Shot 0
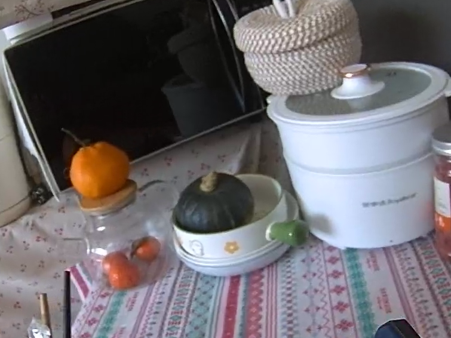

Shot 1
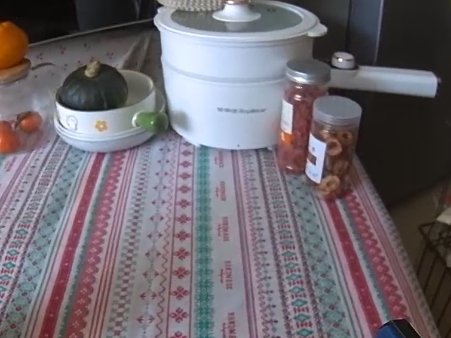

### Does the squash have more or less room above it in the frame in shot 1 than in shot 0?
less

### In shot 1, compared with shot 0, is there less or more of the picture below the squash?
more

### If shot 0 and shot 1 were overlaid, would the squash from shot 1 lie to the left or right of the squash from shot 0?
left

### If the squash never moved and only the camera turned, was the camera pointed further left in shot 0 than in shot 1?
yes

